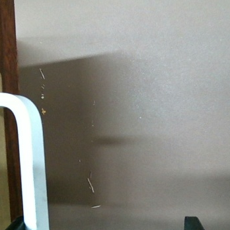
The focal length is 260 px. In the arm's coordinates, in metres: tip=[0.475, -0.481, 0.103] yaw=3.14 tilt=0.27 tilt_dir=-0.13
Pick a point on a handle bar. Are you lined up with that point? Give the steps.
Handle bar: pixel (34, 163)
Where the gripper would land: (143, 179)
Error right in the picture ≈ -0.026 m
Error up in the picture ≈ 0.045 m
Picture right, in the arm's axes = (cos(yaw), sin(yaw)) = (cos(3.14), sin(3.14)) = (-1.000, 0.002)
Picture up, in the arm's axes = (-sin(yaw), cos(yaw)) = (-0.002, -1.000)
Move = error right × picture right + error up × picture up = -0.026 × (-1.000, 0.002) + 0.045 × (-0.002, -1.000) = (0.026, -0.045) m
New position = tip + move = (0.475, -0.481) + (0.026, -0.045) = (0.501, -0.526) m
Distance to move = √(0.026² + (-0.045)²) = 0.052 m
Lined up (within 0.02 m)? 0.052 ≥ 0.02, so no
